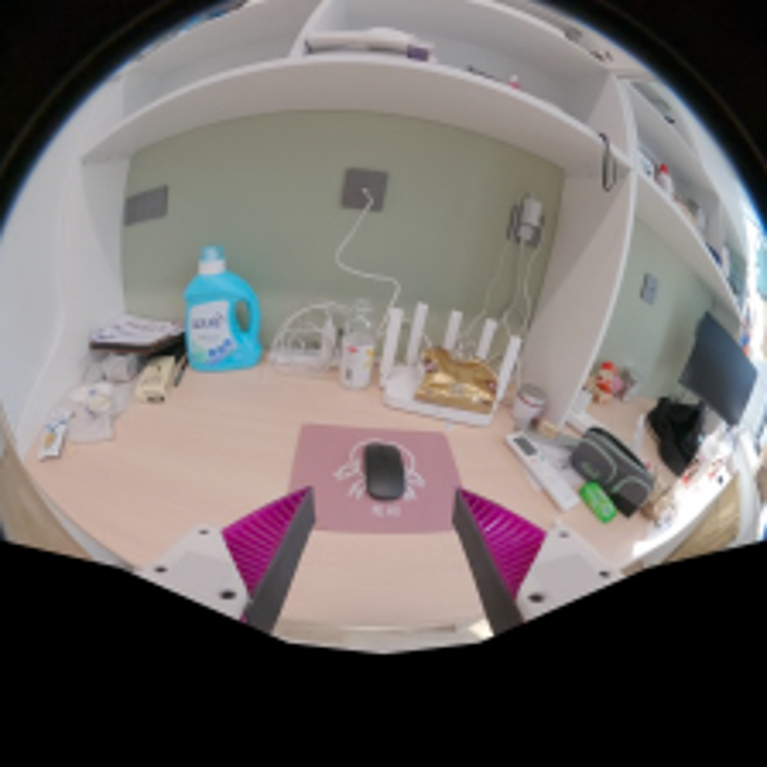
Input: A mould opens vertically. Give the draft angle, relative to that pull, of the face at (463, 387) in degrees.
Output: 39
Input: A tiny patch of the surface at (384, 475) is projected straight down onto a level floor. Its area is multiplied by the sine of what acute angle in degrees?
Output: 86
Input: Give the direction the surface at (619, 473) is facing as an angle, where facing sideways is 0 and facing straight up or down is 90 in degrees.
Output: 12
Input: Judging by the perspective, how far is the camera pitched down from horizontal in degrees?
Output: 32
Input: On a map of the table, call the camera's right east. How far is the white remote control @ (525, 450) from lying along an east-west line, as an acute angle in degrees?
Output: 72
